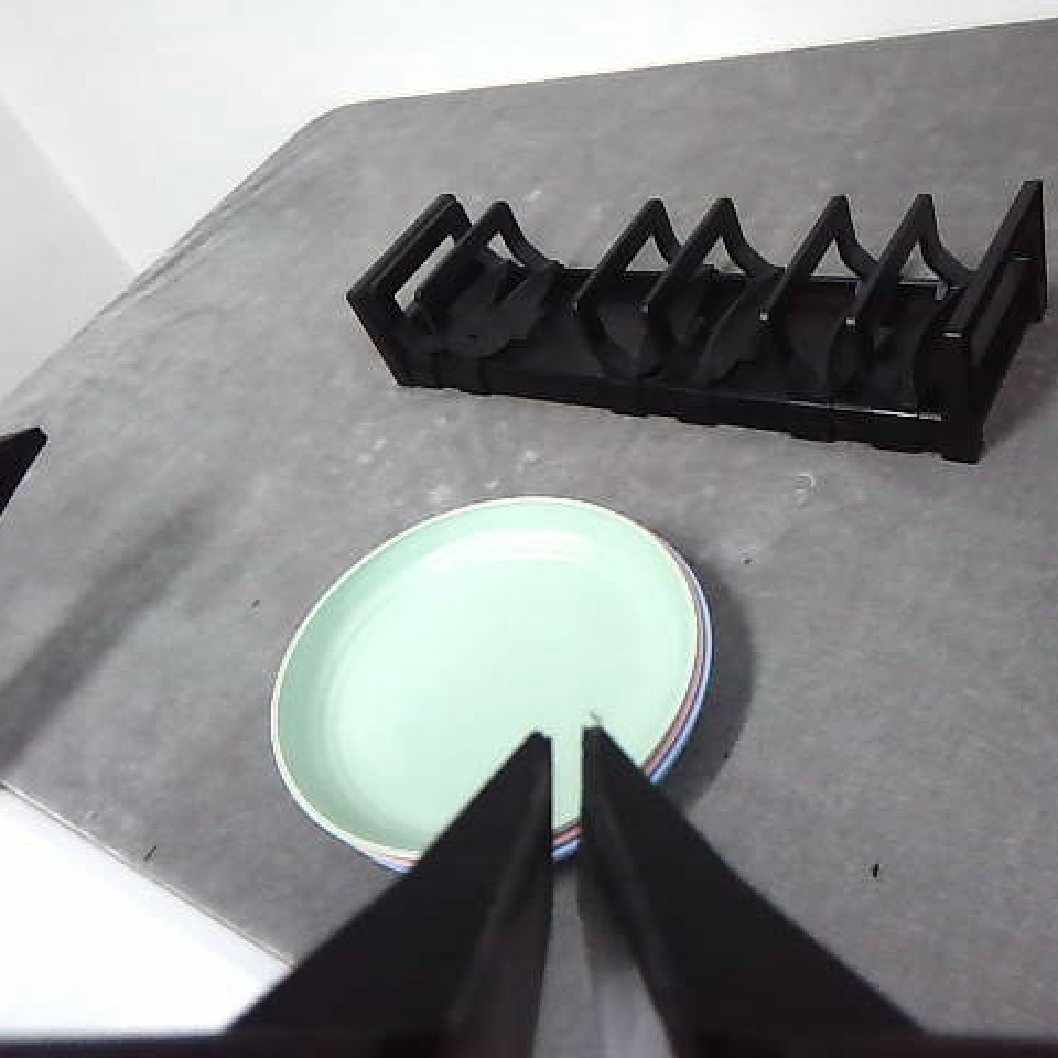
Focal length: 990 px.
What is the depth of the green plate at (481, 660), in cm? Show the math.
True size ≈ 21.0 cm
Edge pixels: (271, 697), (711, 666)
Size in pixels = √((711 − 271)² + (697 − 666)²) = 441 px
Depth = focal length × true size ÷ size in pixels = 990 × 21.0 ÷ 441 = 47.1 cm
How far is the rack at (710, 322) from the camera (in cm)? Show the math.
True size ≈ 41.1 cm
Edge pixels: (370, 336), (1039, 320)
Size in pixels = √((1039 − 370)² + (336 − 320)²) = 669 px
Depth = focal length × true size ÷ size in pixels = 990 × 41.1 ÷ 669 = 60.8 cm
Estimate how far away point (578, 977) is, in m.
0.38
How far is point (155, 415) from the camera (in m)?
0.81
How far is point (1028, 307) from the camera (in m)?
0.52
